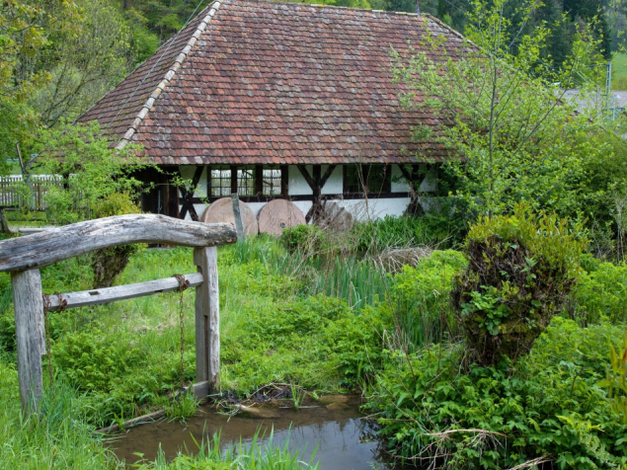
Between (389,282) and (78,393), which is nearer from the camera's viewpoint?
(78,393)

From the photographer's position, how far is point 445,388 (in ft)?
15.6

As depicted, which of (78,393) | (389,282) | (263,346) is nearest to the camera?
(78,393)

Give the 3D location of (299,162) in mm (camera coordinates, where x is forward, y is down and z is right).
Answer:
(13166, -1534, -296)

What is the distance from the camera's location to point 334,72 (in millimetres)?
15415

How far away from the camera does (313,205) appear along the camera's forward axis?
14.3 meters

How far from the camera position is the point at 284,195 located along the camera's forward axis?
1405 centimetres

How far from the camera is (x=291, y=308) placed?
773cm

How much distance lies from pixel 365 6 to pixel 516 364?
39477 mm

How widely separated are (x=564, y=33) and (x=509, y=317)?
124 feet

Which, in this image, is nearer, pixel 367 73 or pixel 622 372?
pixel 622 372

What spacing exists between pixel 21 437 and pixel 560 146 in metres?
10.7

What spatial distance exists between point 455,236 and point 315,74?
5.16 metres

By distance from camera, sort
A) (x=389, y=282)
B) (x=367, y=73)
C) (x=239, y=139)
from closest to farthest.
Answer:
(x=389, y=282) → (x=239, y=139) → (x=367, y=73)

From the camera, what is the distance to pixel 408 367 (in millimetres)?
5234

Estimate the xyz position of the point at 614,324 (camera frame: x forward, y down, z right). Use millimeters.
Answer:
(6295, 878, 2955)

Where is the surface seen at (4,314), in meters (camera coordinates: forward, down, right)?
(7.64, 1.00, -3.88)

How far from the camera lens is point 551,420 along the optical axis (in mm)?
4367

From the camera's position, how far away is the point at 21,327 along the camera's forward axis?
4.22 metres

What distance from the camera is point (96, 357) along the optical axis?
5.85 meters

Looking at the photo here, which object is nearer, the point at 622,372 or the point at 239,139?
the point at 622,372

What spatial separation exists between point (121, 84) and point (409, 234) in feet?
25.9

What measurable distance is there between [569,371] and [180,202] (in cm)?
954
